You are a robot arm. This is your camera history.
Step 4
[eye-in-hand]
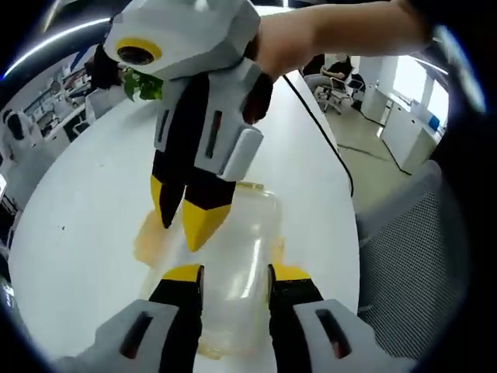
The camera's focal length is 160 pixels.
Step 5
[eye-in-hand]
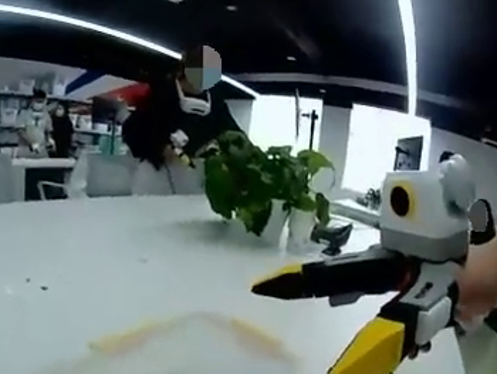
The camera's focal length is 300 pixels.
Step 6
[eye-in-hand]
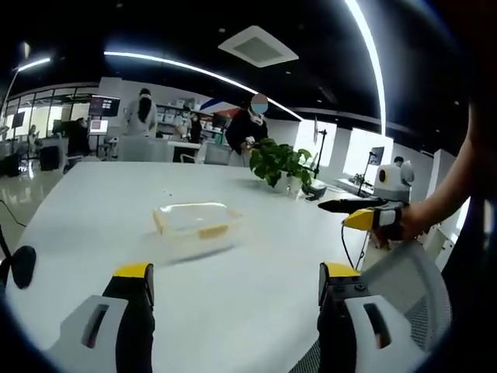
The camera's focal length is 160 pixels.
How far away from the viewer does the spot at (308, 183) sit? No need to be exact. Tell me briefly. Estimated at 0.88 metres.
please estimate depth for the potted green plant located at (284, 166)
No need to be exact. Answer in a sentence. I'd say 0.84 metres.
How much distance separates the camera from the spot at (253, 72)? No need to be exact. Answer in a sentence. That's 3.42 metres.
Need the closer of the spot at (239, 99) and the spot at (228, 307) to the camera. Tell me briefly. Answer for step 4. The spot at (239, 99), by the look of it.
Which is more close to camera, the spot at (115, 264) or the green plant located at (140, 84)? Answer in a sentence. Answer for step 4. The spot at (115, 264) is nearer.
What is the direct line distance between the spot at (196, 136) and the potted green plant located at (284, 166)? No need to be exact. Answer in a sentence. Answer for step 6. I'd say 4.25 metres.
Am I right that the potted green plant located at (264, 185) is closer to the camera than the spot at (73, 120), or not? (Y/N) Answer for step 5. Y
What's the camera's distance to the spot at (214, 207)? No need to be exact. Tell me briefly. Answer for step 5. Roughly 0.86 metres from the viewpoint.
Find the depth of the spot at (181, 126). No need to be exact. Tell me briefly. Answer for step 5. Somewhere near 1.45 metres.
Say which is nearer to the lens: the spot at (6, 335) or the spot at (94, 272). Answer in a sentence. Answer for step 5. It's the spot at (6, 335).
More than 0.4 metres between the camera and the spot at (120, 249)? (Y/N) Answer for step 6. N
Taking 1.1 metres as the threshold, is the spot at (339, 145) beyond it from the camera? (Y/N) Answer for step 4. Y
